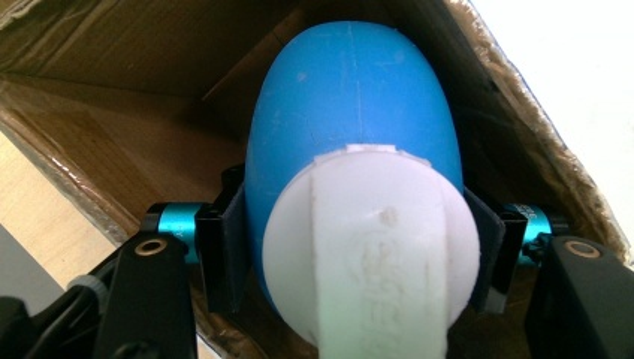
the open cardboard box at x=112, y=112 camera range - 12.3 cm
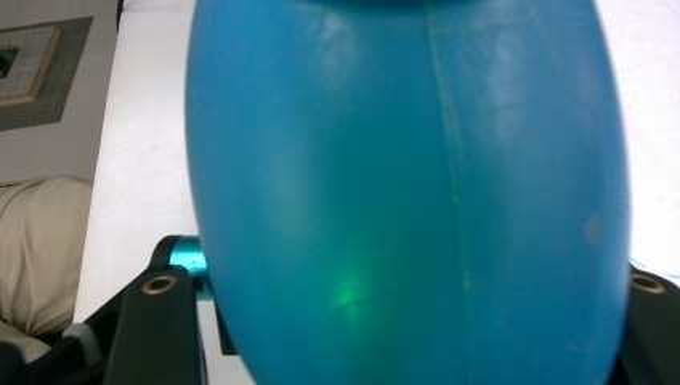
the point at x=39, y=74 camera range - 136.2 cm
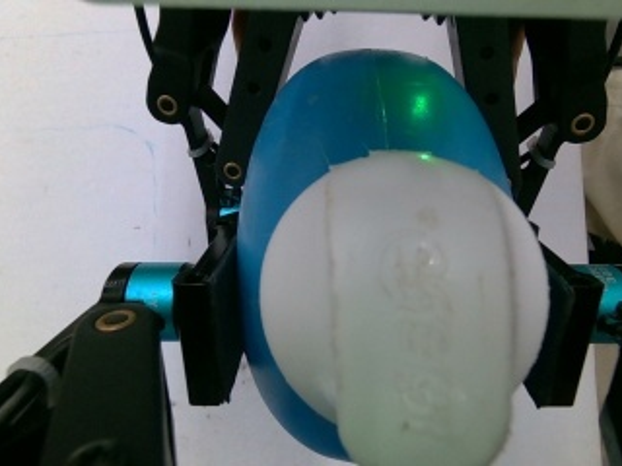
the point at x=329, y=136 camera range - 7.6 cm
